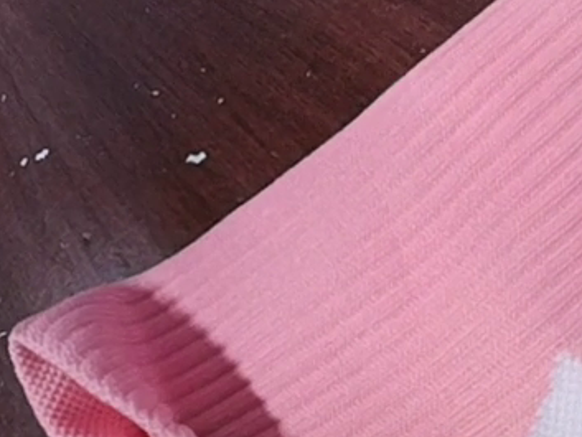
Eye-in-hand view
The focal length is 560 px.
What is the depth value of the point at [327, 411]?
Roughly 9.7 cm.
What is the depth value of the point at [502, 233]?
Roughly 9.6 cm.
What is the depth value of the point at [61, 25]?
Roughly 15.9 cm.
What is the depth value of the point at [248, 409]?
Roughly 10.2 cm.
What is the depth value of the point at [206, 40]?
Roughly 13.7 cm.
